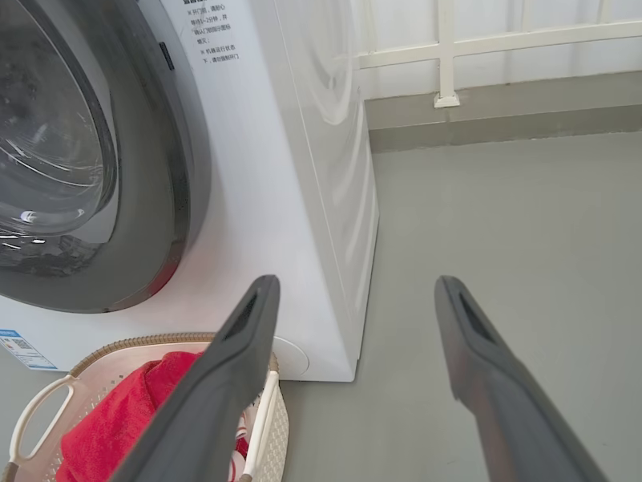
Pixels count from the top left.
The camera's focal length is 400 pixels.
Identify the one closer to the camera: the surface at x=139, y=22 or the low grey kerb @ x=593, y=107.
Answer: the surface at x=139, y=22
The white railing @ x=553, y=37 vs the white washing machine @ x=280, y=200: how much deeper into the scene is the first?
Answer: 29.0 in
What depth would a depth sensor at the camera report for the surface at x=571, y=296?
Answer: 26.2 in
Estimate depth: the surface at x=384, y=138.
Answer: 49.7 in
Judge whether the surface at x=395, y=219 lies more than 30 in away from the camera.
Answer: yes
